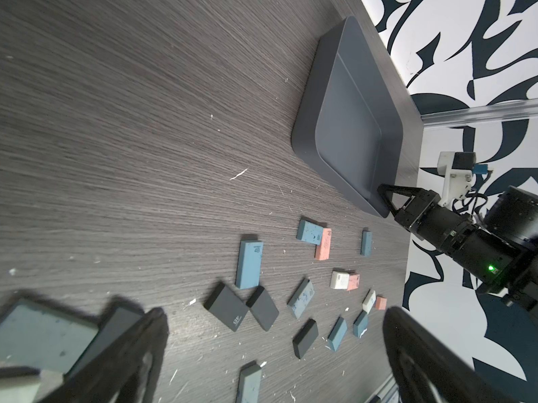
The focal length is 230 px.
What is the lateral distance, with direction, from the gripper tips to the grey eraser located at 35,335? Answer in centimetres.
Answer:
13.0 to the left
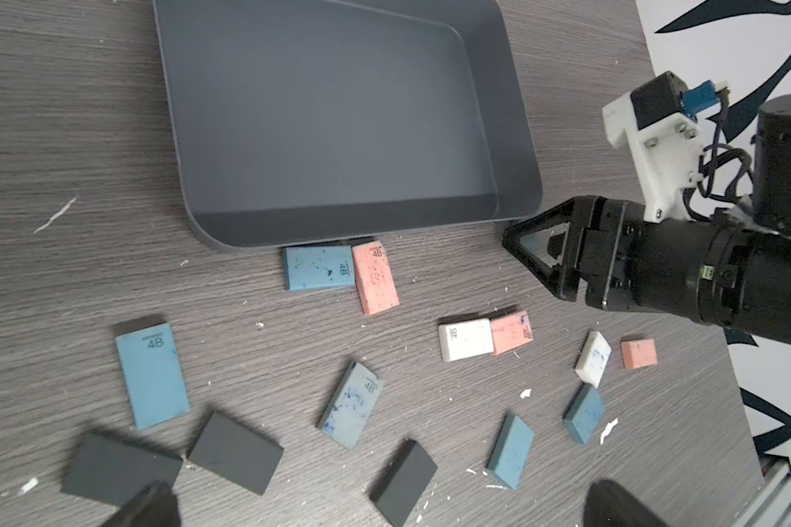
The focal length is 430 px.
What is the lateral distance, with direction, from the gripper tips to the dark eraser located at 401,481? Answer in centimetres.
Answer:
1.8 to the right
